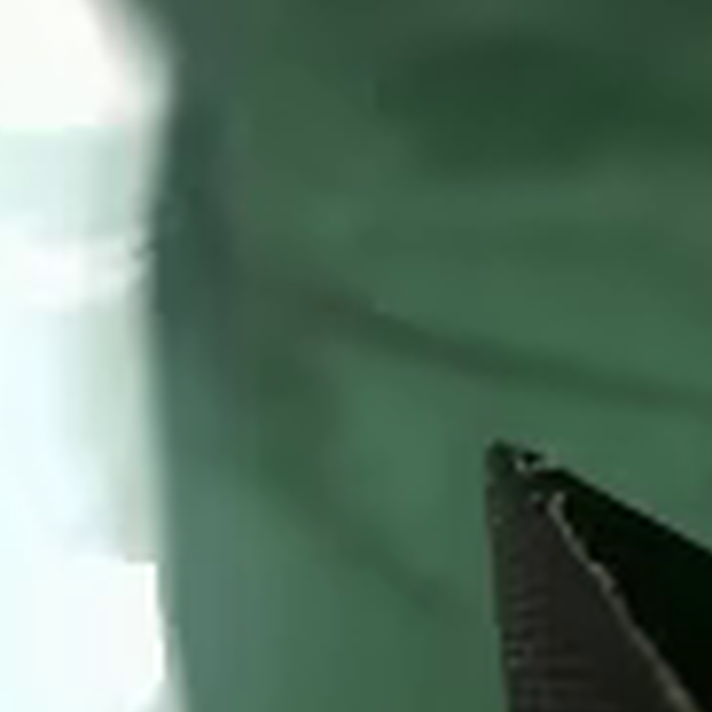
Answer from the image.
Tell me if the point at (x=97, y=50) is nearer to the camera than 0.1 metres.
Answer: No.
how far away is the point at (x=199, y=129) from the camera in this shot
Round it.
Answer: 0.23 metres.
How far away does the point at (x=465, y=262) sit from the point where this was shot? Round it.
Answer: 0.25 metres.
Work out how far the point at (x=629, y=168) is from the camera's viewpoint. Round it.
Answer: 0.26 metres.
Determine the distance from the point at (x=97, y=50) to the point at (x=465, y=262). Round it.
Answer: 0.06 metres.
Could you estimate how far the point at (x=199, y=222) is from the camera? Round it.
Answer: 0.23 metres.
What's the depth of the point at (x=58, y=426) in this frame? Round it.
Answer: 0.24 metres.
